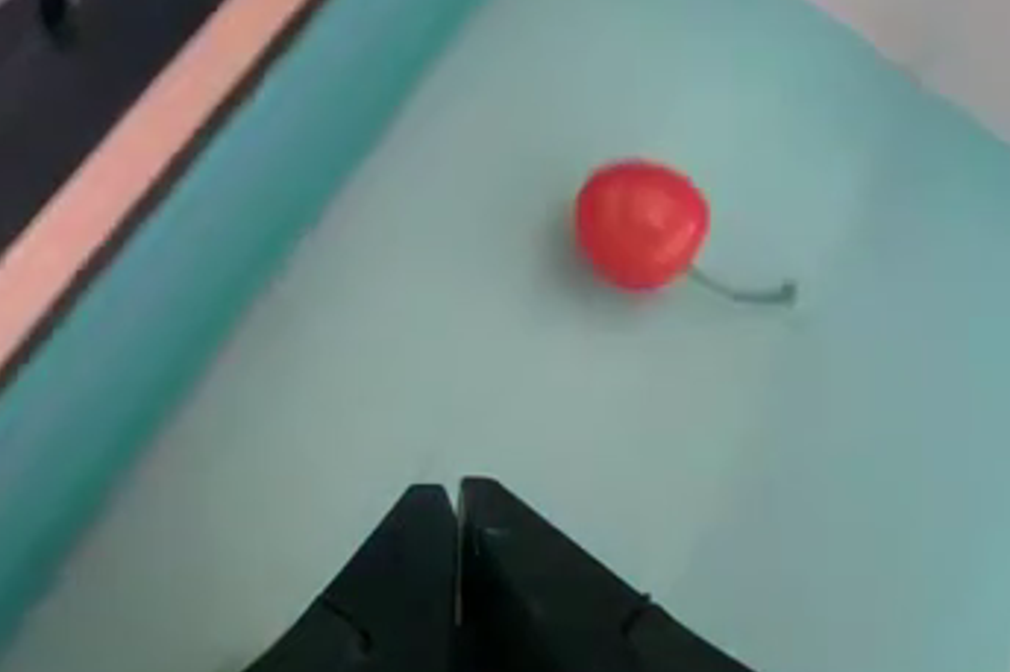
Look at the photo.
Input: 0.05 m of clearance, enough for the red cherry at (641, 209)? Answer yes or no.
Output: yes
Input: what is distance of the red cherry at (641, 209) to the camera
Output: 177 mm
